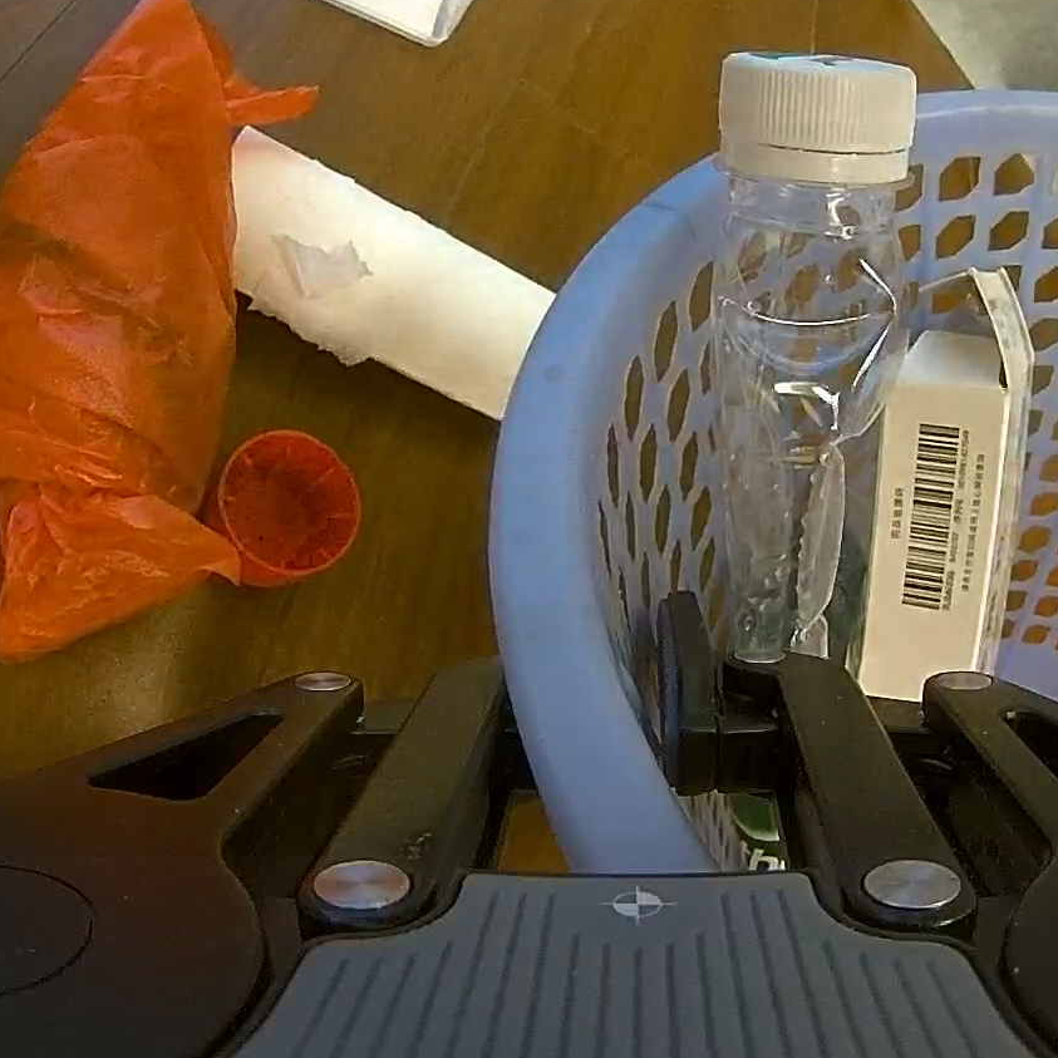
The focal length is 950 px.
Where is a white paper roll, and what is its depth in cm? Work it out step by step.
Position in the image: (362, 276)
Endpoints: (329, 349), (405, 211)
Apparent span = √((405 - 329)² + (349 - 211)²) = 158 px
Actual span ≈ 4.3 cm
Distance from the camera = focal length · actual span / apparent span = 950 · 4.3 / 158 = 25.9 cm
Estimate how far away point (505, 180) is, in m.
0.31
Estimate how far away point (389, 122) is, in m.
0.29
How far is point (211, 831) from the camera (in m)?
0.06
